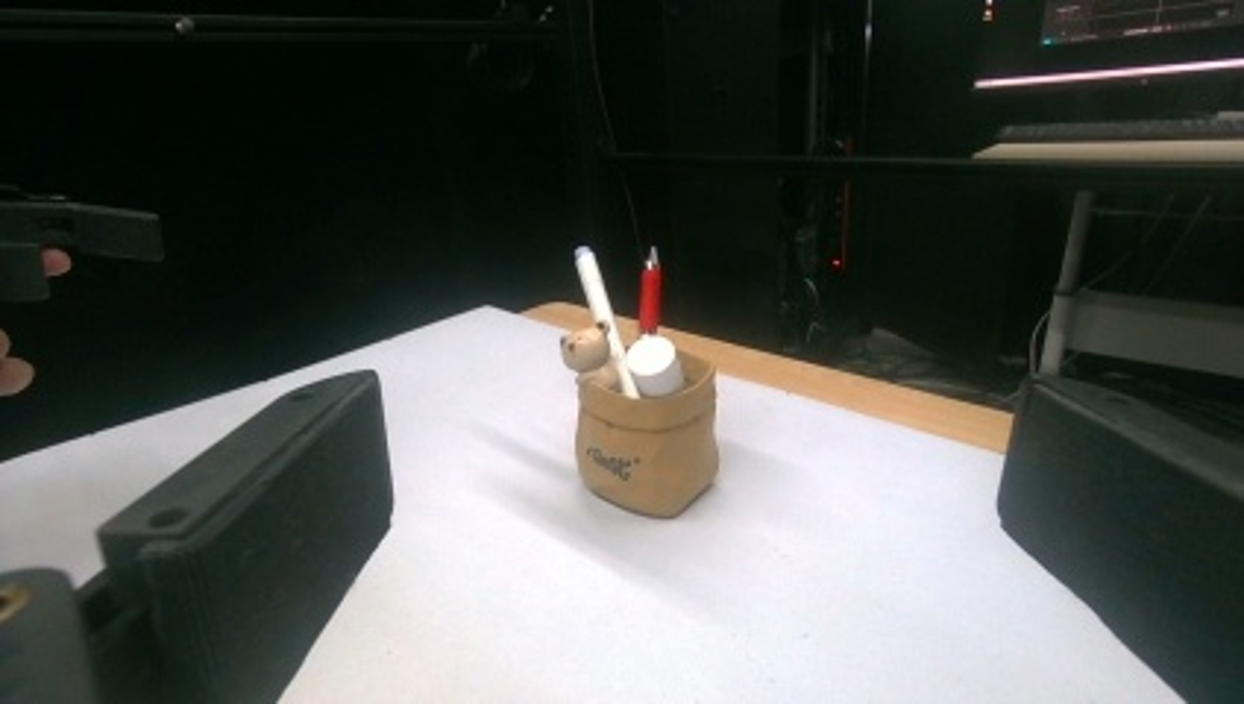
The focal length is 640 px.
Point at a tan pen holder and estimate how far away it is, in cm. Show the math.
Position in the image: (646, 444)
Edge pixels: (575, 438), (710, 432)
Apparent size = sqrt((710 - 575)**2 + (438 - 432)**2) = 135 px
True size ~ 7.7 cm
Distance from the camera = focal length * true size / apparent size = 640 * 7.7 / 135 = 36.5 cm
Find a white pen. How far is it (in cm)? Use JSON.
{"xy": [585, 259], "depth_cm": 39.9}
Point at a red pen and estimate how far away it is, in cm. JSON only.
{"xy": [649, 280], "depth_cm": 39.1}
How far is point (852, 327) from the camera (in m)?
2.203
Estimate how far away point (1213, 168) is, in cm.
84.6
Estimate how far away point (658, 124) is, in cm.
149.1
